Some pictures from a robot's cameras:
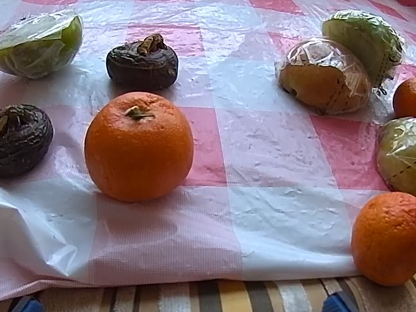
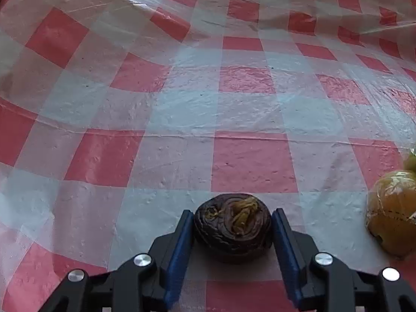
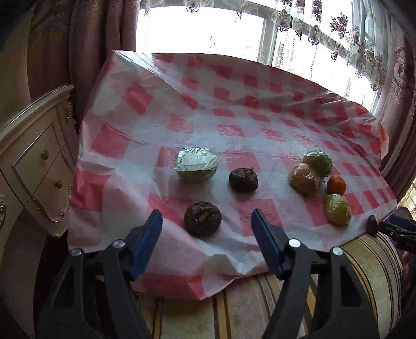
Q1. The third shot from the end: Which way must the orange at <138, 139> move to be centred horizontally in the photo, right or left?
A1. Right.

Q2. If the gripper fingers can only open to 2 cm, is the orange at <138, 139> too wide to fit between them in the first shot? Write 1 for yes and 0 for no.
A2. 1

